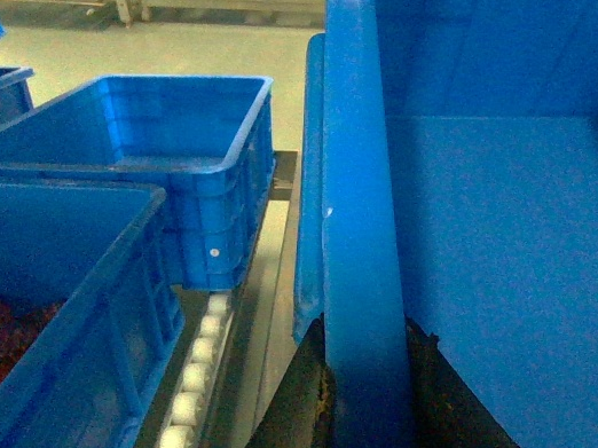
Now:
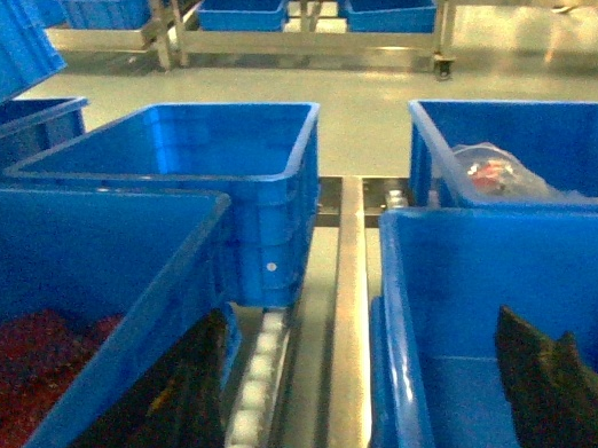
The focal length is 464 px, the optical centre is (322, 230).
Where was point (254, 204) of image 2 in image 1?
[194, 195]
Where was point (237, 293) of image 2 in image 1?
[181, 278]
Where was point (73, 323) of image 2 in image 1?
[20, 309]
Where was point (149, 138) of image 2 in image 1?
[99, 111]
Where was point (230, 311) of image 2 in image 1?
[172, 297]
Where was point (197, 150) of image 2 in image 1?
[150, 124]
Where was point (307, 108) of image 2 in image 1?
[260, 82]
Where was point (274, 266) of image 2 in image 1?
[217, 252]
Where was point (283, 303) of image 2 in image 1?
[227, 286]
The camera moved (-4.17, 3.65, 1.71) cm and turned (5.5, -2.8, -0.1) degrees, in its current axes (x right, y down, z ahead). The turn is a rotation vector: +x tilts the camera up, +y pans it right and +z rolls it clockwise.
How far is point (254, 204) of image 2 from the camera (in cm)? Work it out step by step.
Match in image 1: (194, 195)
Lens distortion: small
Without the rotation = (194, 195) rotated by (-5.5, 2.8, 0.1) degrees = (218, 240)
Parallax in x = 218 − 254 = -36 px
Pixels from centre = 218 − 322 = -104 px
Depth = (focal length × move right − pixels from centre × move ahead) / parallax = (464 × (-4.17) − (-104) × 1.71) / (-36) = (-1934.88 − (-177.84)) / (-36) = -1757.04 / (-36) = 48.8 cm
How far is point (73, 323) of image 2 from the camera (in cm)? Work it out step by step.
Match in image 1: (20, 309)
Lens distortion: small
Without the rotation = (20, 309) rotated by (-5.5, 2.8, 0.1) degrees = (45, 352)
Parallax in y = 352 − 323 = 29 px
Pixels from centre = 352 − 230 = 122 px
Depth = (focal length × move down − pixels from centre × move ahead) / parallax = (464 × 3.65 − 122 × 1.71) / 29 = (1693.6 − 208.62) / 29 = 1484.98 / 29 = 51.2 cm
